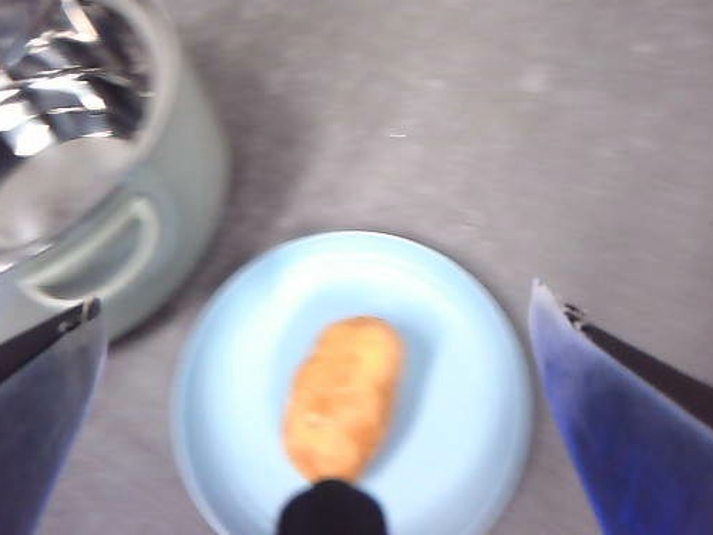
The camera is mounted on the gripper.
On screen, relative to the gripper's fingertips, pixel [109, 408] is lower.
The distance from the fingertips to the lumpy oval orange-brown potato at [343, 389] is 22cm.
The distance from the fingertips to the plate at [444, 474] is 27cm.
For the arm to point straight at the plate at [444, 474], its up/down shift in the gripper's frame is 20cm down.
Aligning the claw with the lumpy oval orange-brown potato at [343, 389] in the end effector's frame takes 1cm to the right and 15cm down.
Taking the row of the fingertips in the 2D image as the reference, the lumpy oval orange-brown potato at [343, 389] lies below it.
